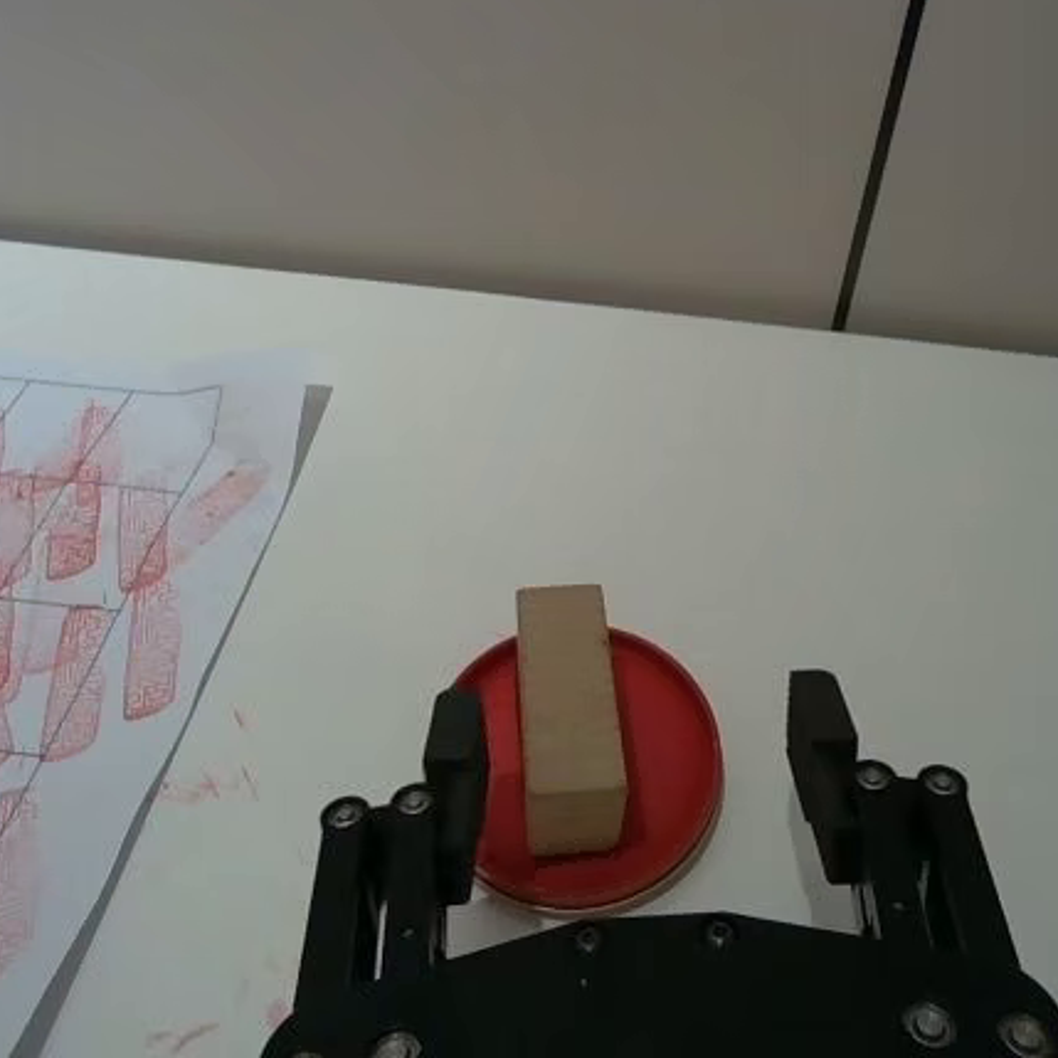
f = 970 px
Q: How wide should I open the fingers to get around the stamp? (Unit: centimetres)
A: It measures about 2.0 cm.
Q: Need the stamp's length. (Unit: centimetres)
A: around 5.7 cm
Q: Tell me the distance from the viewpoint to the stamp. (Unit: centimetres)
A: Roughly 19.9 cm from the viewpoint.
